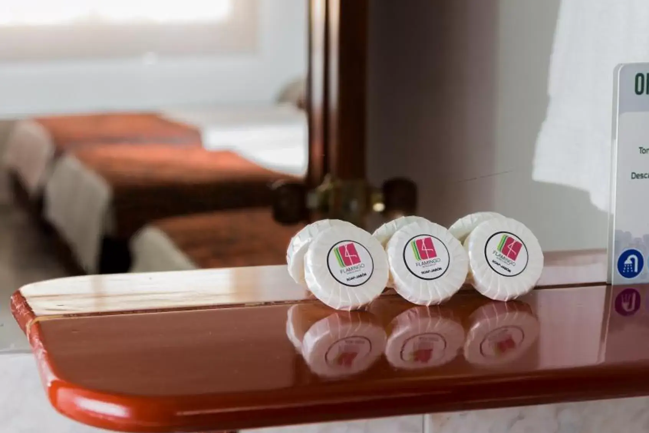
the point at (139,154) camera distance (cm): 98.8
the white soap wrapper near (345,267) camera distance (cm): 95.7
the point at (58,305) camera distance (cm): 96.2
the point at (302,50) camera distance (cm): 101.5
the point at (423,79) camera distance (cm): 103.7
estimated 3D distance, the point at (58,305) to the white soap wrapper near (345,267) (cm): 15.0
